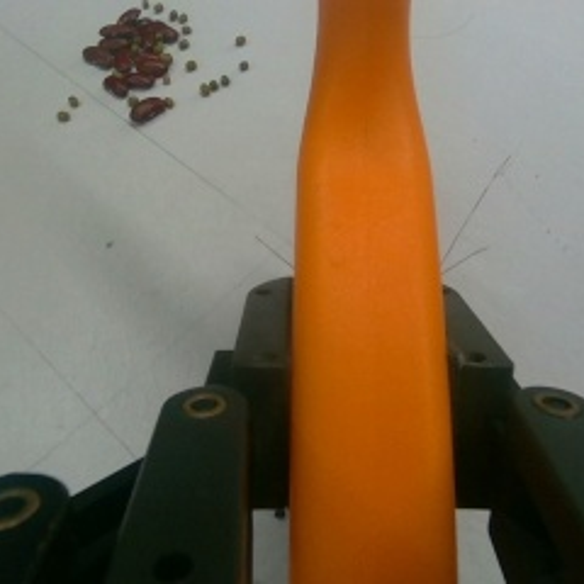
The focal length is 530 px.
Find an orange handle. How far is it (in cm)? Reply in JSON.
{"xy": [371, 427], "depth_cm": 7.2}
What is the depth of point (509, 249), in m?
0.207
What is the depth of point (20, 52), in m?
0.263
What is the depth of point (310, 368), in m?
0.076
